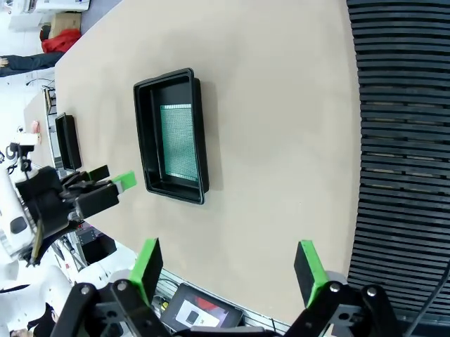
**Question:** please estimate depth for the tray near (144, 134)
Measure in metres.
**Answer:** I'd say 0.408 metres.

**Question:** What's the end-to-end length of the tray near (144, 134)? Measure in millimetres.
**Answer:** It's 192 millimetres long.

